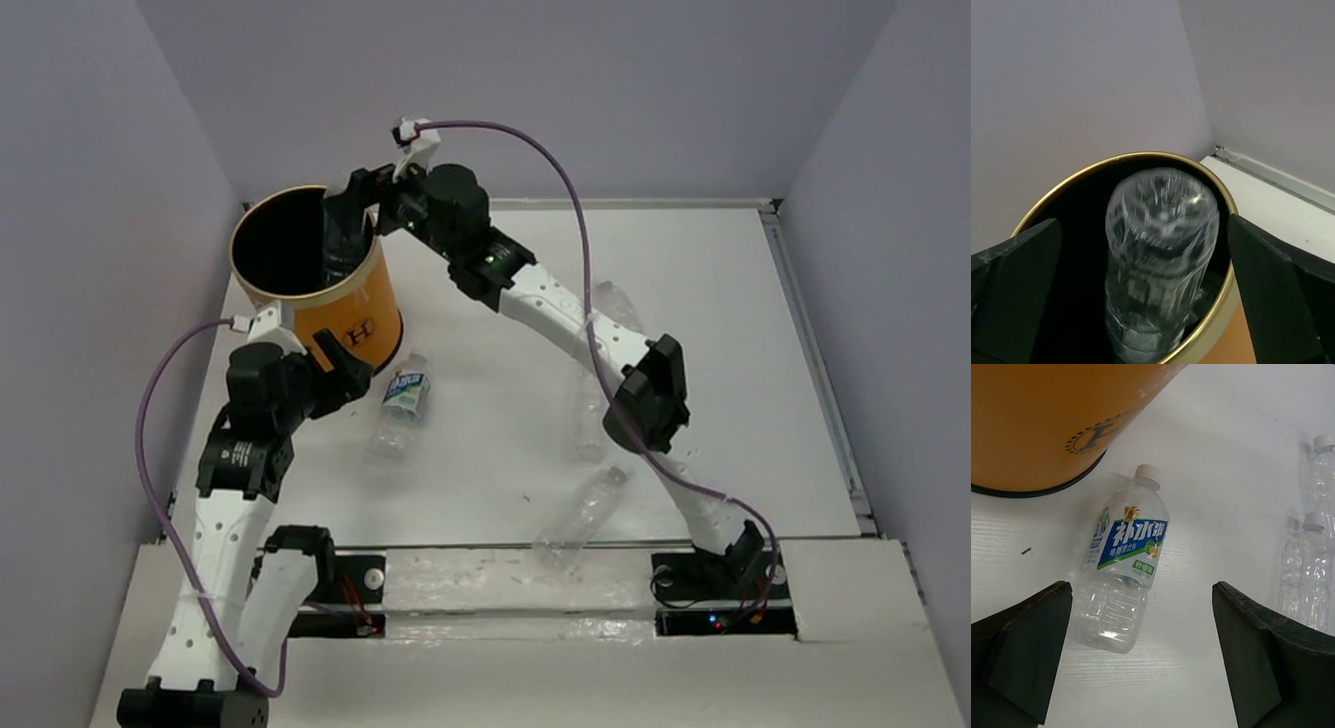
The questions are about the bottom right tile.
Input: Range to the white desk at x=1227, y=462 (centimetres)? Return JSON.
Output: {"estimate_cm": 44.2}
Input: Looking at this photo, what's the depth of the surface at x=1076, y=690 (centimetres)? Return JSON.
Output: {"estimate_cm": 30.9}
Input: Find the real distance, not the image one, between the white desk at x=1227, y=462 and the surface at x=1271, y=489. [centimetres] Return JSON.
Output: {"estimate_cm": 10.0}
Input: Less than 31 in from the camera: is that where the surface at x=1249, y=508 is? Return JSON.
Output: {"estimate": true}
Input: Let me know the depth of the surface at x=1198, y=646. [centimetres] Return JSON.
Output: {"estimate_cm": 39.0}
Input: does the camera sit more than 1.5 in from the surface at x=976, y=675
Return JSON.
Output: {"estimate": true}
